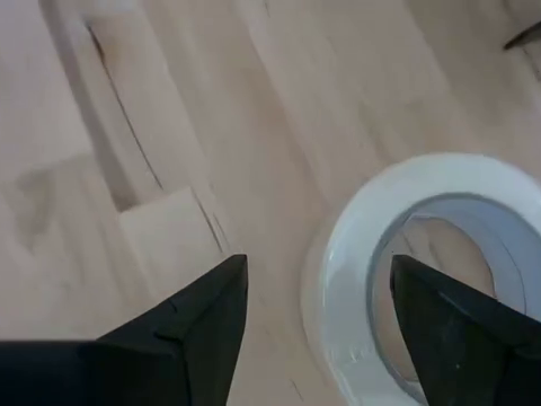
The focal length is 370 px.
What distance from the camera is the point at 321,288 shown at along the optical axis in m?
0.125

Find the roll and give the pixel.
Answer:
(466, 281)

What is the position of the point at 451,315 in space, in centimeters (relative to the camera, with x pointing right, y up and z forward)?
(3.7, -2.3, 7.2)

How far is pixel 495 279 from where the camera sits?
17.0 centimetres

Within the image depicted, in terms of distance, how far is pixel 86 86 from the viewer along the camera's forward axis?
0.169 metres

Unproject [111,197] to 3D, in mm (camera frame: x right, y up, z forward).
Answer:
(-69, 2, 161)

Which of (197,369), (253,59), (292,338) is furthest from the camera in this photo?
(253,59)

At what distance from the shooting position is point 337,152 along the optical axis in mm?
175

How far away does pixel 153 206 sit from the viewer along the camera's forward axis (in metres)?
0.162

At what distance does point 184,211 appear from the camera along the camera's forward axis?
0.163 m

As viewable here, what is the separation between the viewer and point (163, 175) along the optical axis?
0.165 meters

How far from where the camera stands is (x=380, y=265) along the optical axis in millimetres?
166

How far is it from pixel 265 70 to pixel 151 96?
5.6 cm

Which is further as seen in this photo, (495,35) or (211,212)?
(495,35)

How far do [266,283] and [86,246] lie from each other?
0.078 metres

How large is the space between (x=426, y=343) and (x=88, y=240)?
0.448ft

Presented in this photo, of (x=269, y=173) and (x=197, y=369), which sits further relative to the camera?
(x=269, y=173)
